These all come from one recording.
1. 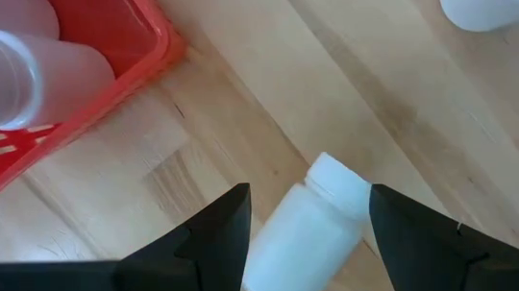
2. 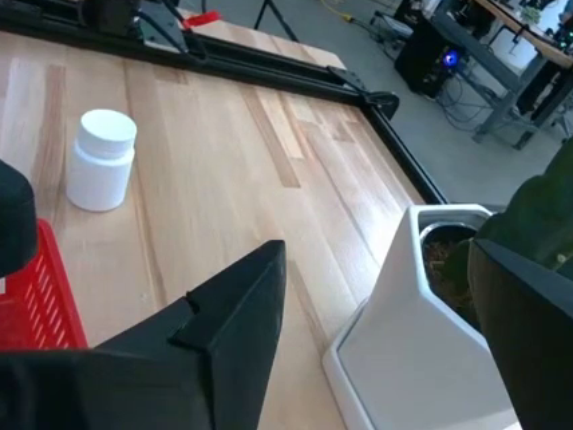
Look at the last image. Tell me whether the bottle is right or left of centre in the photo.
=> Left
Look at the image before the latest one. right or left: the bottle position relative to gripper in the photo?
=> Left
